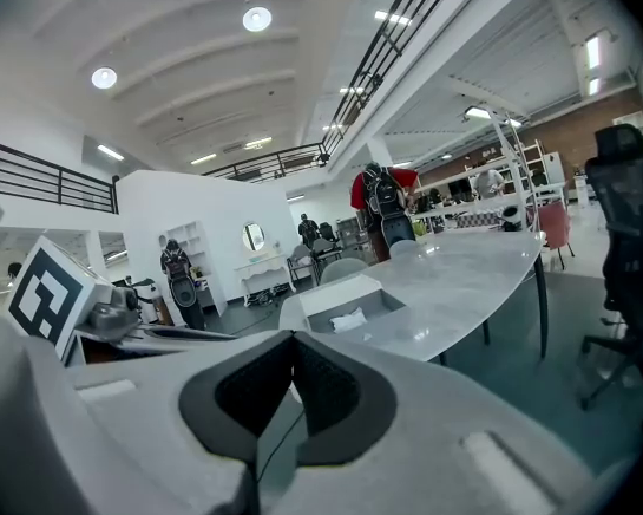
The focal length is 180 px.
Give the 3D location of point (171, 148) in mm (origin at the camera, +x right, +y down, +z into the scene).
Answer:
(-5886, -4344, 4861)

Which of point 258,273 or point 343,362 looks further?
point 258,273

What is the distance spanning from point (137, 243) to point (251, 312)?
9.731 ft

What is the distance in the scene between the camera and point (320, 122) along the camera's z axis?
592.1 centimetres

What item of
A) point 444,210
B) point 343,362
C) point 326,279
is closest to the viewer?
point 343,362

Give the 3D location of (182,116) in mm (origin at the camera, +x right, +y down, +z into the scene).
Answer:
(-4471, -4654, 3759)

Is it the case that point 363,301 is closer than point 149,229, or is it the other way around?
point 363,301

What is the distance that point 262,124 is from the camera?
5790 millimetres

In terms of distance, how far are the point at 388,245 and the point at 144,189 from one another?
4.736m

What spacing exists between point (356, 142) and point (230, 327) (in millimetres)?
4195

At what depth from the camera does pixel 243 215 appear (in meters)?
3.400

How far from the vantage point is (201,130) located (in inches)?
188.02

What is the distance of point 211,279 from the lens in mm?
3008

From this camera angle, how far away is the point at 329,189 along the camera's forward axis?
5795 millimetres

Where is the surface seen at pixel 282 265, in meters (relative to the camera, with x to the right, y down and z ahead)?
(-0.739, 0.151, 3.340)

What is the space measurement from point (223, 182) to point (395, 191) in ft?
10.962

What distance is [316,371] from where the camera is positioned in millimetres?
82

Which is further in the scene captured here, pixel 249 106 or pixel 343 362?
pixel 249 106

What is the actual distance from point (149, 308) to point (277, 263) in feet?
8.998

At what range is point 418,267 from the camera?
76.7 centimetres

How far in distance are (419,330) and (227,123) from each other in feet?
25.727

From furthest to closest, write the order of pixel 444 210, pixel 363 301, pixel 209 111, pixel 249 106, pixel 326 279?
pixel 249 106
pixel 209 111
pixel 444 210
pixel 326 279
pixel 363 301

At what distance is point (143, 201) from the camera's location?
2.608 m
